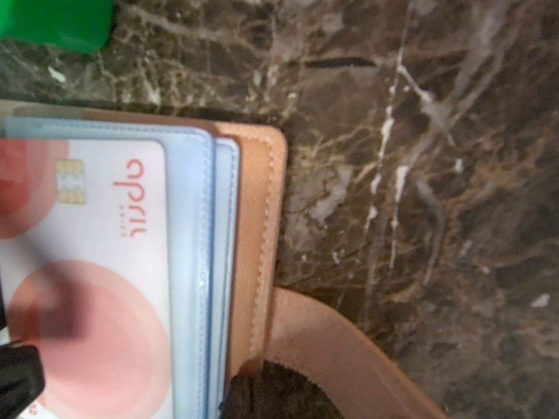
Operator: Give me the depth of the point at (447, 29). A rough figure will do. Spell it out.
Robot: Eight centimetres
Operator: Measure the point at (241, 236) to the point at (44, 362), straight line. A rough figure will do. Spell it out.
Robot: Seven centimetres
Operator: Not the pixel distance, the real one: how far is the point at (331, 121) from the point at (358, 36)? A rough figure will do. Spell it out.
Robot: Two centimetres
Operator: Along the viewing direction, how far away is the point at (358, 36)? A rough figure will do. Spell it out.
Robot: Eight centimetres
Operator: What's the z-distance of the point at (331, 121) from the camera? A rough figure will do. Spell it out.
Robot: Eight centimetres
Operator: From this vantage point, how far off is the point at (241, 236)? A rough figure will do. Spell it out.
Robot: Eight centimetres
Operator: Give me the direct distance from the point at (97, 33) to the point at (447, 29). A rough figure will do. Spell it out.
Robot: Nine centimetres
